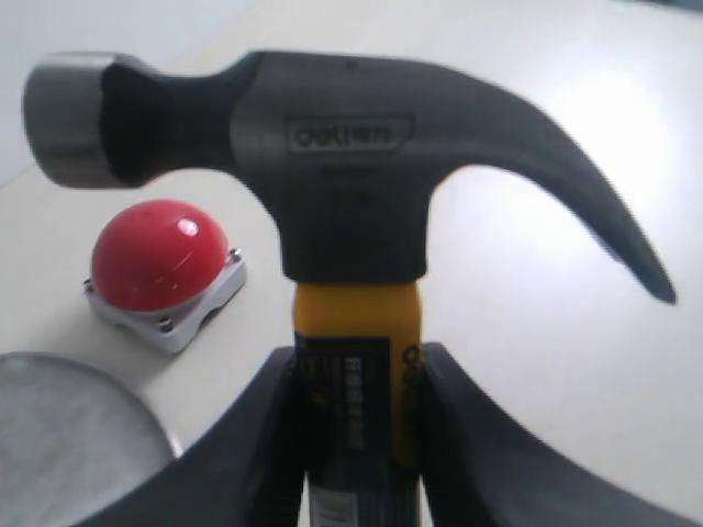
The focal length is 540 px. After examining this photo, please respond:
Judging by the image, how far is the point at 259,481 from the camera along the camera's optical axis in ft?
0.23

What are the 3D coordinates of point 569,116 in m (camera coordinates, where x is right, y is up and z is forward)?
(0.215, 0.119, 0.532)

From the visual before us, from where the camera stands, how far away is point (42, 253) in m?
0.43

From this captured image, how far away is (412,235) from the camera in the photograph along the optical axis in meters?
0.09

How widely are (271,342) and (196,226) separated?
3.71 inches

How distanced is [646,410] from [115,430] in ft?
1.07

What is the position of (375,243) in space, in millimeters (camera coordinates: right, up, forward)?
(4, -1, 87)

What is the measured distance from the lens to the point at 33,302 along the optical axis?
40.1cm

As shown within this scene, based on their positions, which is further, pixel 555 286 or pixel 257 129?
pixel 555 286

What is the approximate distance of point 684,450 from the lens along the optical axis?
1.055ft

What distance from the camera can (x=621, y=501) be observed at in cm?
6.1

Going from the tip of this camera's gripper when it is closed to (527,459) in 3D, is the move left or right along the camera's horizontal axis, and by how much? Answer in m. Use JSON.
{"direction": "right", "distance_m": 0.022}

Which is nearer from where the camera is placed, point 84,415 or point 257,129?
point 257,129

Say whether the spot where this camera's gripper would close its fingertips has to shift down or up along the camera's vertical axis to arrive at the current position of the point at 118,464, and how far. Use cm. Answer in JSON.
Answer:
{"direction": "down", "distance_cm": 9.9}

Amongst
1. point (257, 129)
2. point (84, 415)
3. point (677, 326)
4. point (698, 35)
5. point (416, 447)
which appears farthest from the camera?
point (698, 35)

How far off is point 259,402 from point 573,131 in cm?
50.1

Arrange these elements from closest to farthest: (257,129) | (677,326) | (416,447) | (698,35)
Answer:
(257,129)
(416,447)
(677,326)
(698,35)

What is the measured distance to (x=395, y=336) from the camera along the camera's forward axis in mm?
93

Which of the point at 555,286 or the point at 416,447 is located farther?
the point at 555,286

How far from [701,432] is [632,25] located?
1.630 ft

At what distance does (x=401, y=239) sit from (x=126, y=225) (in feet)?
1.00

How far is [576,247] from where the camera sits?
425 millimetres

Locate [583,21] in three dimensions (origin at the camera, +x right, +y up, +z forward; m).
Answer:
(0.279, 0.259, 0.650)

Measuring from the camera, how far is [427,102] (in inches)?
3.10

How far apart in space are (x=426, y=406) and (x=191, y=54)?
0.61 meters

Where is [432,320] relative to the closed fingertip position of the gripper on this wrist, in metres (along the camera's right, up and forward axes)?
(0.057, -0.026, 0.265)

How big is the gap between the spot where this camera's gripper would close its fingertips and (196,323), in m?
0.27
